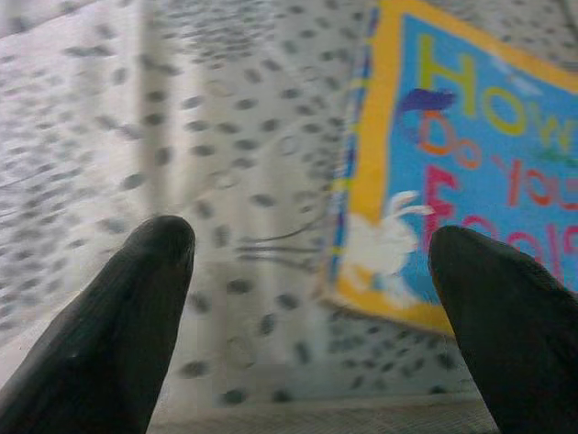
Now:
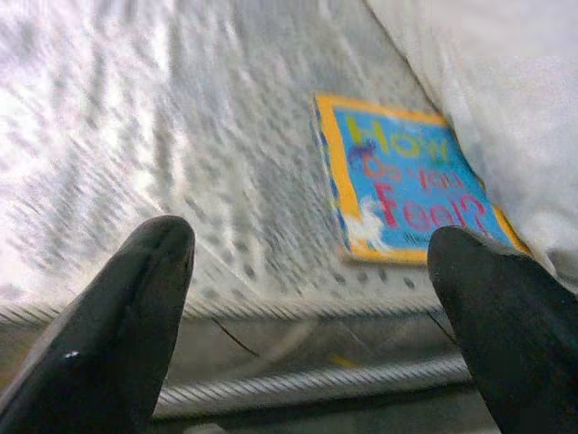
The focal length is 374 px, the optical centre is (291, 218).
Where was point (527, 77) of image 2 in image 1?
out of view
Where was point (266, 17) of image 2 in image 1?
out of view
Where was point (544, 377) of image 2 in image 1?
on the gripper
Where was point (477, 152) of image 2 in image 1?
out of view
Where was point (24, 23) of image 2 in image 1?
out of view
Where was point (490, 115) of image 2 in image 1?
out of view
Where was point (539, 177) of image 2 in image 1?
out of view
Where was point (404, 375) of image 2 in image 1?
out of view
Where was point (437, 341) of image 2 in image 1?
out of view
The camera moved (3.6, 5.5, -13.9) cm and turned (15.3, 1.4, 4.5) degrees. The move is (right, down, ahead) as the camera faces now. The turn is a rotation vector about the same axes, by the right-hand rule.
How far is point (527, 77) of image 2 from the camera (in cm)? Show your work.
Same point in image 1: out of view, so can't triangulate
Estimated depth ≈ 30.4 cm
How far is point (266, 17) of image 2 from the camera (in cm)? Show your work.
Same point in image 1: out of view, so can't triangulate
Estimated depth ≈ 46.3 cm
